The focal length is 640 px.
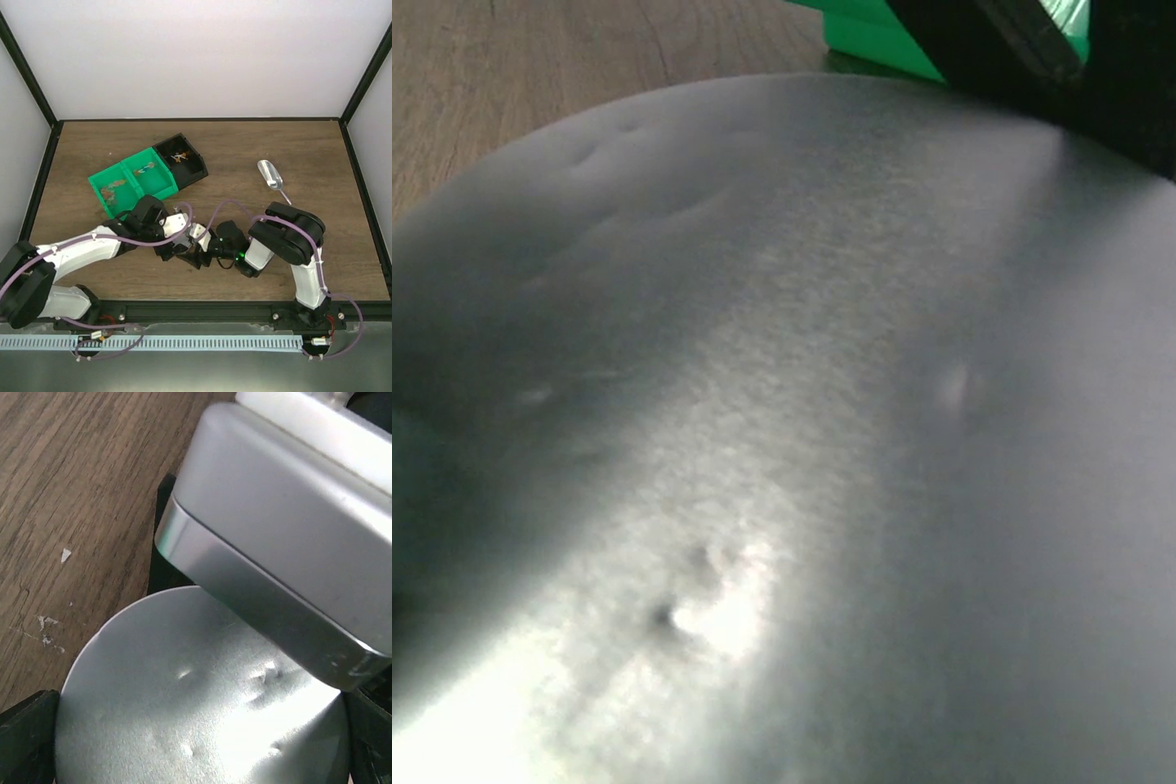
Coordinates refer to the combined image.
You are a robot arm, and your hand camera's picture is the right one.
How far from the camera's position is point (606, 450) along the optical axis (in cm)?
4.1

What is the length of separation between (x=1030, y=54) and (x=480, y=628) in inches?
2.98

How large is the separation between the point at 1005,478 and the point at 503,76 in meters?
0.268

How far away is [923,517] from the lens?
3.8 cm

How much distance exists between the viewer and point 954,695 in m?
0.032

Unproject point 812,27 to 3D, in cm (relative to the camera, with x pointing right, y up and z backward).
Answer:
(1.2, 15.5, -26.8)

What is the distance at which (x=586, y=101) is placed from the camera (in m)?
0.225

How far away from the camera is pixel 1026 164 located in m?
0.060

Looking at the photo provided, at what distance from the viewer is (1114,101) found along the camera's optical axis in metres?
0.065

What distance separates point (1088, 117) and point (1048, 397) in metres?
0.042

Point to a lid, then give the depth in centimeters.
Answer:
(793, 425), 4.2 centimeters

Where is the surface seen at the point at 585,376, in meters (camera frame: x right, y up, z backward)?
(-0.014, 0.001, -0.045)

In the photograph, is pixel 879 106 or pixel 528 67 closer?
pixel 879 106

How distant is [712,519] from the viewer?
0.038 meters

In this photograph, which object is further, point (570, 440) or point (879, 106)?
point (879, 106)

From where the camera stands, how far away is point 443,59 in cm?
25.4

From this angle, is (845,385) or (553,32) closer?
(845,385)

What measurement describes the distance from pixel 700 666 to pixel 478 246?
4.0 centimetres
